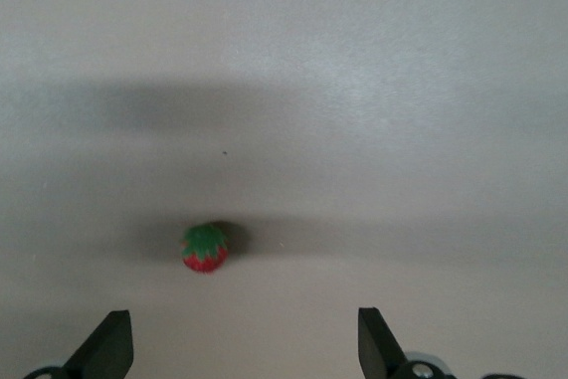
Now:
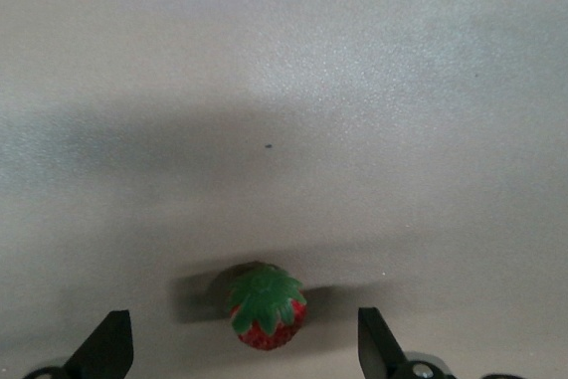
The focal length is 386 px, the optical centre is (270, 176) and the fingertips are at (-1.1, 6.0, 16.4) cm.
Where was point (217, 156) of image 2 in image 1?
[194, 130]
